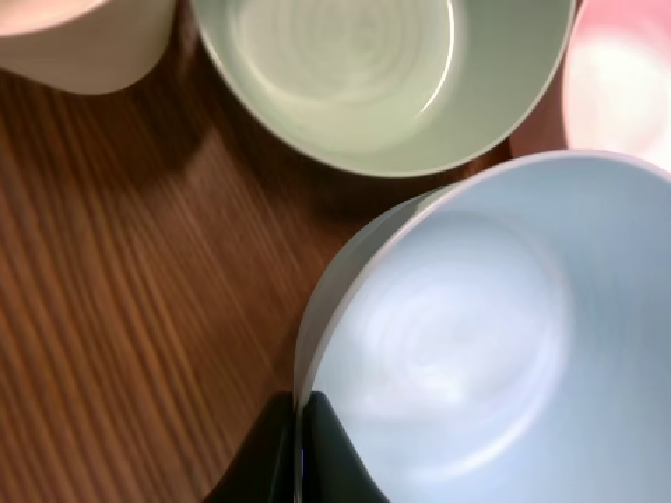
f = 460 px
As far as I can tell, the spot at (225, 351) is 17 cm from the camera.
Of the spot at (590, 330) and the spot at (248, 428), nearest the camera position is the spot at (590, 330).
Looking through the camera, the spot at (45, 477) is about 16 cm away.
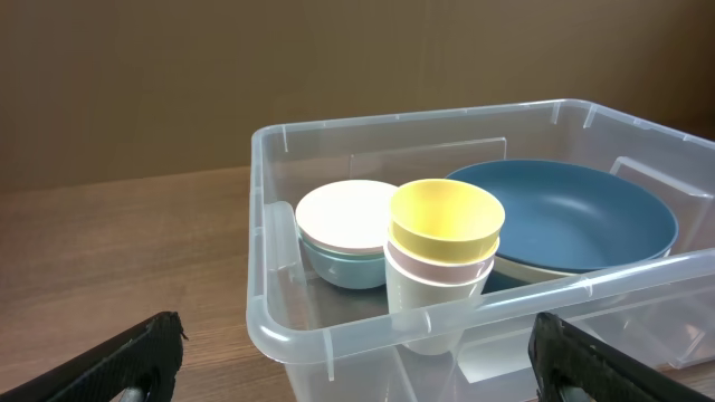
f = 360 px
As far as I can tell, the spot at (323, 369) is 16 cm from the camera.
Of the spot at (22, 353) and the spot at (132, 92), nearest the camera position is the spot at (22, 353).
Looking through the camera, the spot at (206, 214) is about 48 cm away.
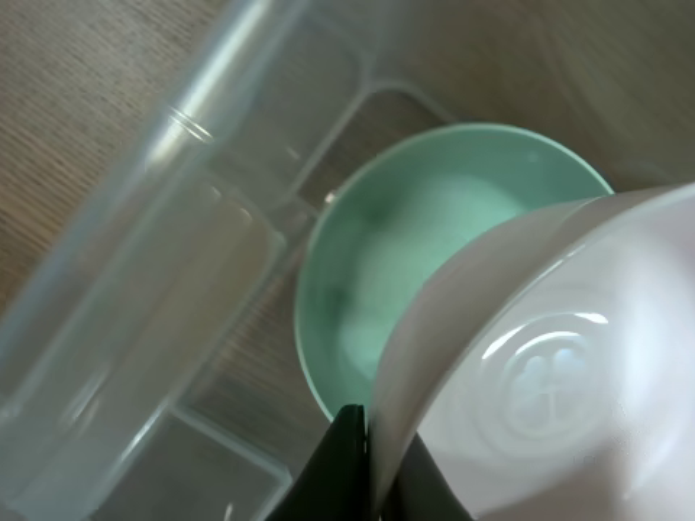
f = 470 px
As far as I can tell, the spot at (0, 133) is 20 cm from the camera.
Of the spot at (559, 392) and the spot at (416, 258), nearest the camera position is the spot at (559, 392).
Looking through the camera, the spot at (32, 374) is about 21 cm away.
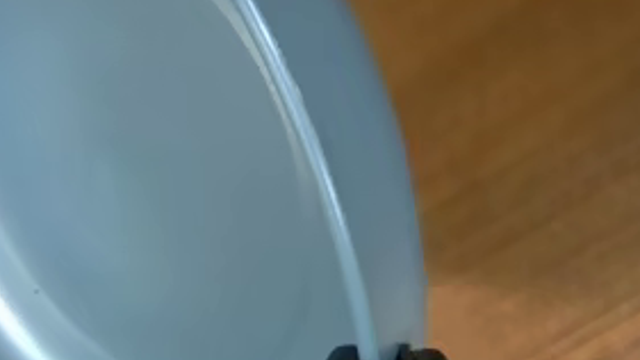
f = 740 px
As far as I can tell, the spot at (588, 167) is 30 cm from the camera.
Looking through the camera, the spot at (504, 226) is about 30 cm away.
